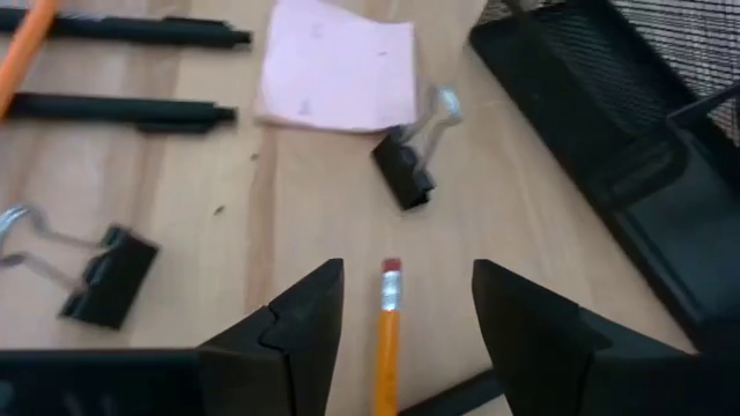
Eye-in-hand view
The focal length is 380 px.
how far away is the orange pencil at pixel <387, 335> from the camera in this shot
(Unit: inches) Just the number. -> 5.3
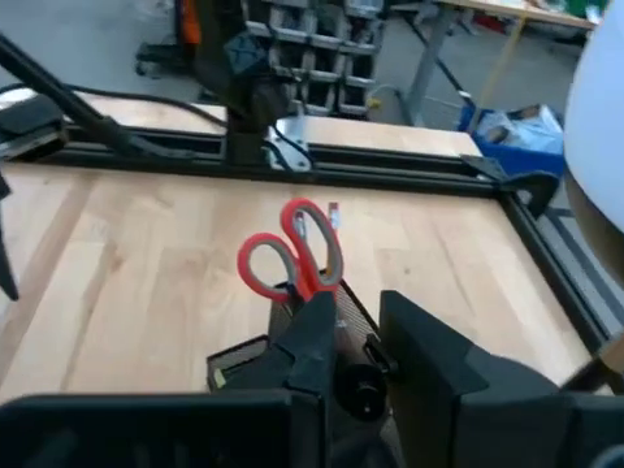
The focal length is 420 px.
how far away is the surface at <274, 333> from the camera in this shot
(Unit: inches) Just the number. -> 12.6
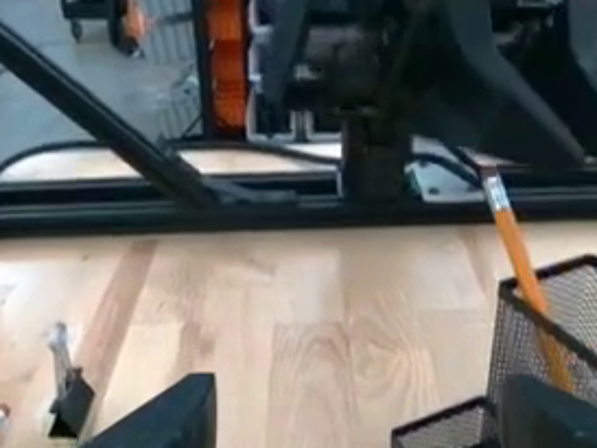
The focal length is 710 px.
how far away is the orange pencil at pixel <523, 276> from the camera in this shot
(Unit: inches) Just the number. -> 11.6
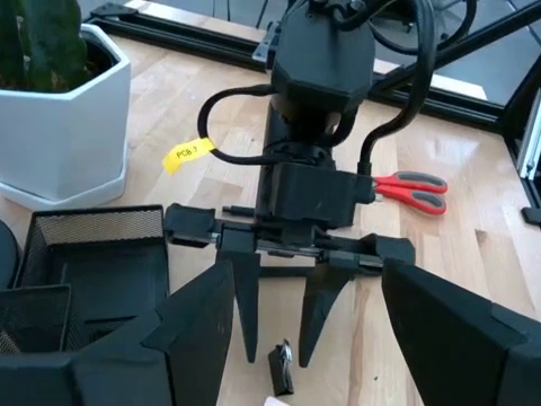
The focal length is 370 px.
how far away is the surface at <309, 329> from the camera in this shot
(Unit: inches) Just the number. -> 10.0
